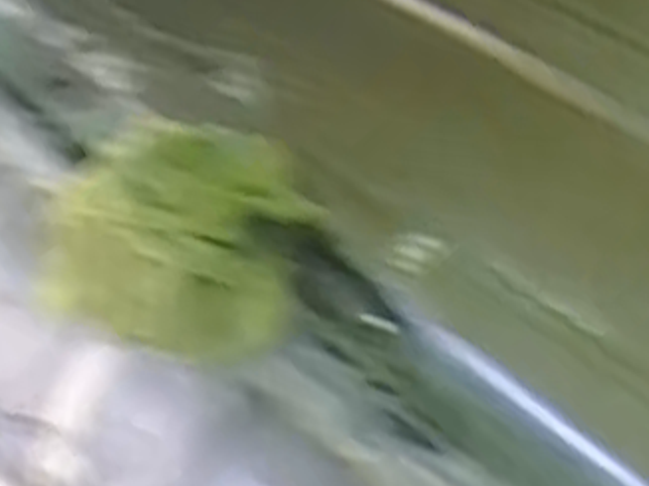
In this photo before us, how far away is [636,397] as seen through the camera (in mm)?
542

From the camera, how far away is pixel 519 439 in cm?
54.0

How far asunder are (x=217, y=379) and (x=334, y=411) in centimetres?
5.3

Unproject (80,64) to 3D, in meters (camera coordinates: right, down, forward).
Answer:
(-0.134, -0.098, 0.745)

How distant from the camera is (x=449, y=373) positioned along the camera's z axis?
56.4cm

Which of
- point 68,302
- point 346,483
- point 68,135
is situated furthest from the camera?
point 68,135

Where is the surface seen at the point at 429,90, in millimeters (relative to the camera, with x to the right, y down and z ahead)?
(56, -82, 744)

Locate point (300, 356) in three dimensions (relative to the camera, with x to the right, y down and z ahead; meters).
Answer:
(-0.010, 0.047, 0.569)

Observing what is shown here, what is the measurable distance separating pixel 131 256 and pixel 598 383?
19.4 centimetres

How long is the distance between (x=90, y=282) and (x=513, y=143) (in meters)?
0.243

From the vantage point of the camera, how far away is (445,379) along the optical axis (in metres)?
0.562

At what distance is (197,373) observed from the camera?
22.75 inches

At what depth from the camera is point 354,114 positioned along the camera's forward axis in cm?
75.0

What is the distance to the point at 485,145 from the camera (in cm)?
72.1

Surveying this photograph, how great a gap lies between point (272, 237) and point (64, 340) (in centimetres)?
10.7

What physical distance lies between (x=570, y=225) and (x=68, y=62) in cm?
28.2

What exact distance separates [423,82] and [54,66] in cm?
20.1

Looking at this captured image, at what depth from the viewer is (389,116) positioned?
0.746 metres

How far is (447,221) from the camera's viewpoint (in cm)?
70.7

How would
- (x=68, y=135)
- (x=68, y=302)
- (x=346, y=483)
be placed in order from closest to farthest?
(x=346, y=483)
(x=68, y=302)
(x=68, y=135)

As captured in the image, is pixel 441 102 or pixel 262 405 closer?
pixel 262 405

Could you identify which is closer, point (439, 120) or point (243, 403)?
point (243, 403)

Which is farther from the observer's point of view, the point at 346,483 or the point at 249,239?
the point at 249,239
